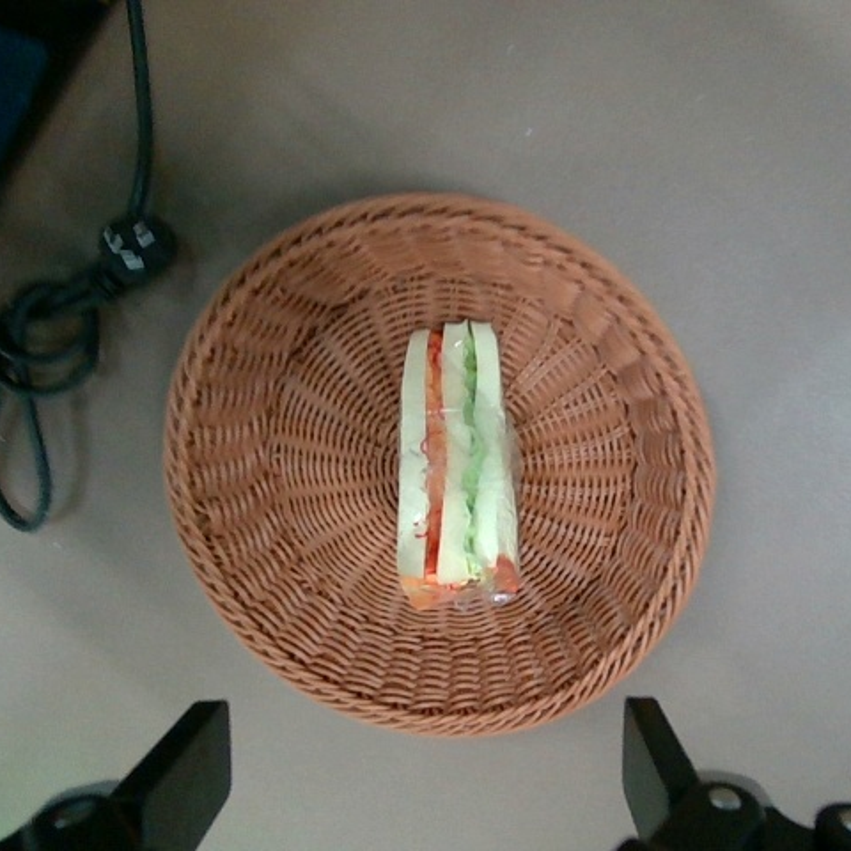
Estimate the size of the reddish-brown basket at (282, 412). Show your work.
True size ≈ 28.7 cm
Opposite edges: (243, 269), (637, 663)
Size in pixels = √((637 - 243)² + (663 - 269)²) = 557 px
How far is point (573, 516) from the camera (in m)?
0.391
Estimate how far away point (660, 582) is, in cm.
35.4
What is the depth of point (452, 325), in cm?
36.7
